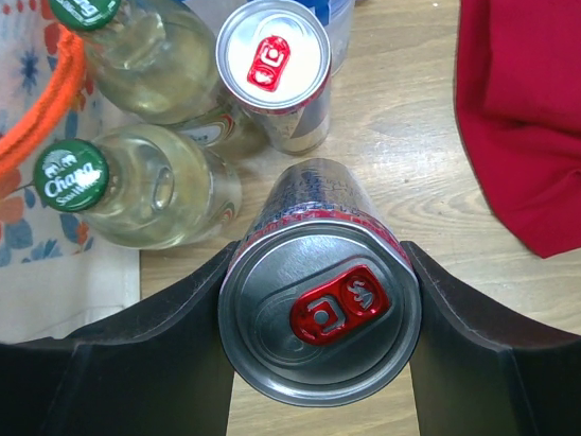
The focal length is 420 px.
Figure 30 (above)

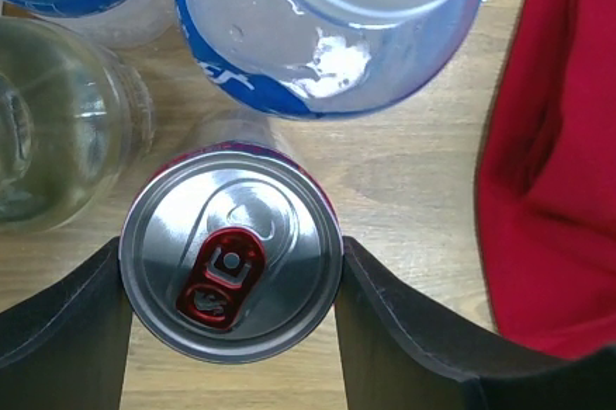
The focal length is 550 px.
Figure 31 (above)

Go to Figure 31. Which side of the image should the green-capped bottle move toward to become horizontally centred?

Right

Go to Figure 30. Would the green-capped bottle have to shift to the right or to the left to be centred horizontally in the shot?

Right

